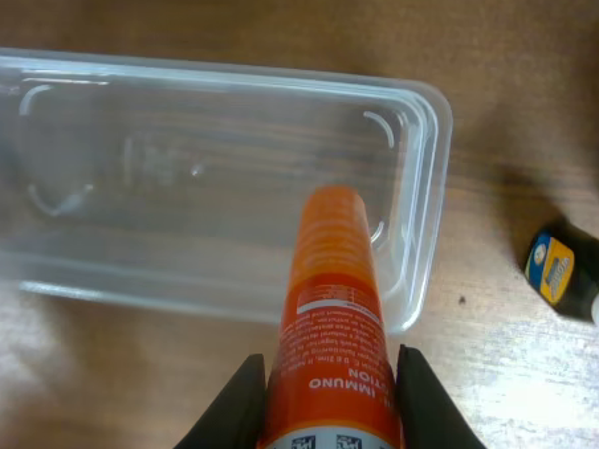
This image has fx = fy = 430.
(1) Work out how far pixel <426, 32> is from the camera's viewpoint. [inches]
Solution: 11.1
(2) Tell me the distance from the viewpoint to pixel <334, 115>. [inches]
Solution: 12.0
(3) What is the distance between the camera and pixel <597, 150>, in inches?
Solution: 11.2
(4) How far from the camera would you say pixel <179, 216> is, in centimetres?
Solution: 34.1
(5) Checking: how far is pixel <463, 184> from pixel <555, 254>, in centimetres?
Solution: 7.6
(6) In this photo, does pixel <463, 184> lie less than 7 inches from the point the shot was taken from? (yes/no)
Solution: No.
